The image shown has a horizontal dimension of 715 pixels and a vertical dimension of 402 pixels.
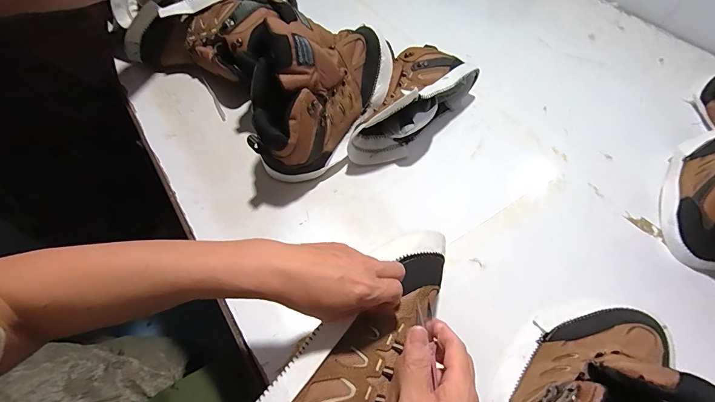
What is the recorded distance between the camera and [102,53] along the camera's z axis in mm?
621

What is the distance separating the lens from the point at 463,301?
446 mm

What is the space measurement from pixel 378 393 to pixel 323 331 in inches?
2.80

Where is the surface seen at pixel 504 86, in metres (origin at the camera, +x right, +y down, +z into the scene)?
(0.294, -0.229, 0.716)

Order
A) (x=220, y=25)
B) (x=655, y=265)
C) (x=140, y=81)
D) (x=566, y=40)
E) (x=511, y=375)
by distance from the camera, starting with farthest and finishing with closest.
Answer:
(x=566, y=40), (x=140, y=81), (x=220, y=25), (x=655, y=265), (x=511, y=375)

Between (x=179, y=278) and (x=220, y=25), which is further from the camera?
(x=220, y=25)

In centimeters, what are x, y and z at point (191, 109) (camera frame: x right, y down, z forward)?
(-28.4, -15.6, 61.4)

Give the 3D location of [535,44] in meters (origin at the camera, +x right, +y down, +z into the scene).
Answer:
(0.417, -0.366, 0.837)

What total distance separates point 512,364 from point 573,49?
759 mm

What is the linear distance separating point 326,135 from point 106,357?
0.614 metres

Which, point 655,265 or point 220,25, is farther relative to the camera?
point 220,25

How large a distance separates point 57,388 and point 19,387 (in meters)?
0.053

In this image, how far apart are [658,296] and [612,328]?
13.5 cm

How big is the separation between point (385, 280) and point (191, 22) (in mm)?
558

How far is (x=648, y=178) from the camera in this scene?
1.929 feet

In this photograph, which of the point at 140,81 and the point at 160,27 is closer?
the point at 160,27

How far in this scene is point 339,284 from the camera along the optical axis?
293 mm

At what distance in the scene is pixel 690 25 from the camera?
0.893 metres

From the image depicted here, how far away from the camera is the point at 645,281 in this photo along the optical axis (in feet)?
1.571

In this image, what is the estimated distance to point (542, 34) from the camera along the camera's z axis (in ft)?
2.838

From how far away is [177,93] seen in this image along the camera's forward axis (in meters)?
0.631

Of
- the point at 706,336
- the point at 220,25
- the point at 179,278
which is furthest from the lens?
the point at 220,25

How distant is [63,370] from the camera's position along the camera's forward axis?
62.9 centimetres
